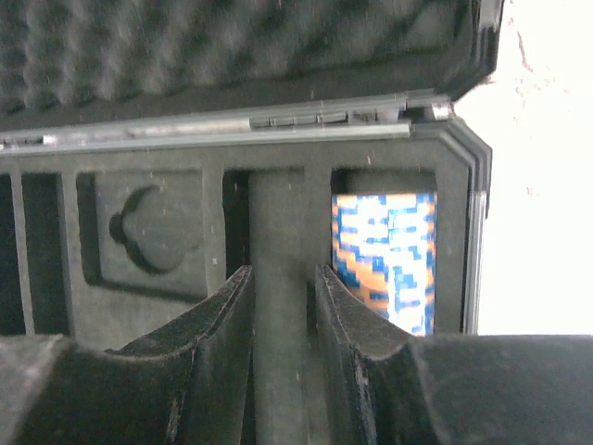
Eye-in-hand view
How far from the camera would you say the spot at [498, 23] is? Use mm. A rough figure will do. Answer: 103
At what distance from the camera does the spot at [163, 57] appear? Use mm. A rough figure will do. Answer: 161
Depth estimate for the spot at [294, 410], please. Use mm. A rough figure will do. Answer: 185
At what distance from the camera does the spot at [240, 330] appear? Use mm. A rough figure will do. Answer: 103
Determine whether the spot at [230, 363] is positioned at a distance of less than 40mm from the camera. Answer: No
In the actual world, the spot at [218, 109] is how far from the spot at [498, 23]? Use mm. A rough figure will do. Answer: 112
